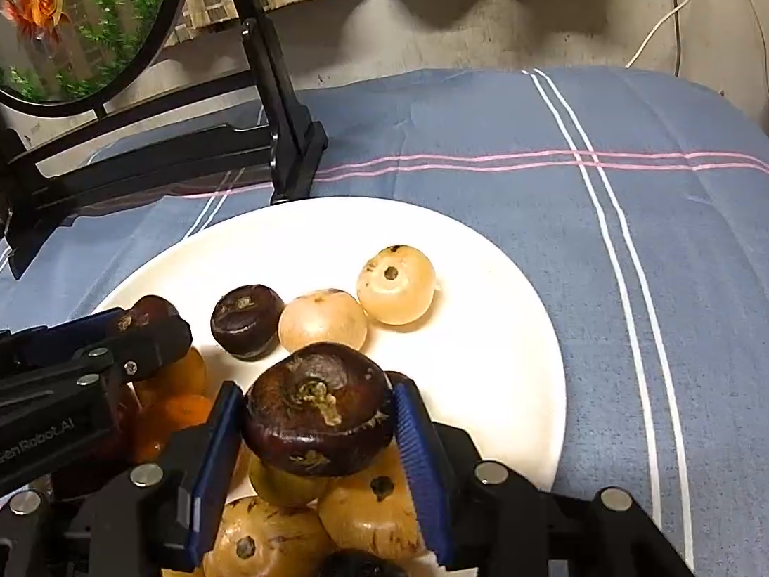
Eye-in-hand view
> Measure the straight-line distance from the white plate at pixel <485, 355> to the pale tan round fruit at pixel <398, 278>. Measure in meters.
0.052 meters
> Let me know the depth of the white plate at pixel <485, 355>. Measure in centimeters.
17.5 centimeters
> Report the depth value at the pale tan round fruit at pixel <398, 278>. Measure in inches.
7.6 inches
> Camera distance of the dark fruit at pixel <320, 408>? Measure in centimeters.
10.7 centimeters
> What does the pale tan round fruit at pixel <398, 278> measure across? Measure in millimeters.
36 millimeters
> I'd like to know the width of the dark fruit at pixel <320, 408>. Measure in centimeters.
3.9 centimeters
